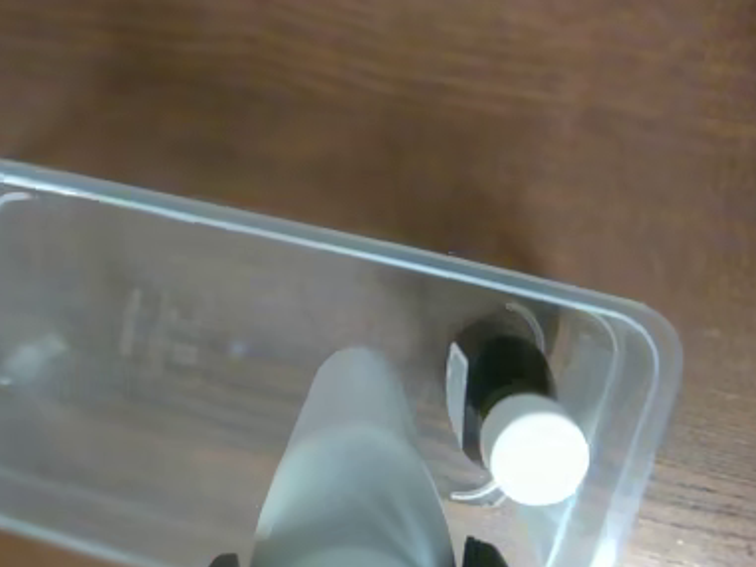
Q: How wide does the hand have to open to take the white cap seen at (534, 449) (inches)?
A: Approximately 1.4 in.
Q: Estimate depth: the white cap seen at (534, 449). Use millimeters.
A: I'd say 193 mm.
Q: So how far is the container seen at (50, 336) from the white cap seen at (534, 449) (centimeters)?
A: Straight line: 24.8 cm.
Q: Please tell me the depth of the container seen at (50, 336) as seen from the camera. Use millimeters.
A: 332 mm, roughly.
